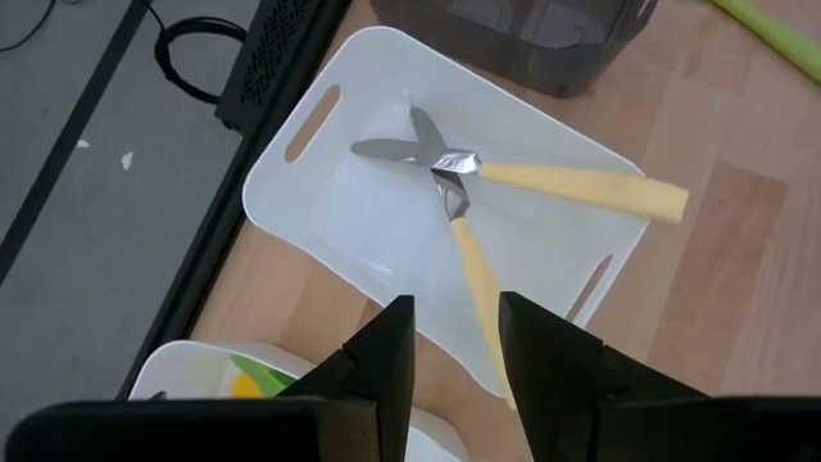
In the direction the gripper is pointing, how far off is the white bin at [373, 244] in cm?
=> 18 cm
sideways move needed to align with the white bin at [373, 244] in cm?
=> Left 4 cm
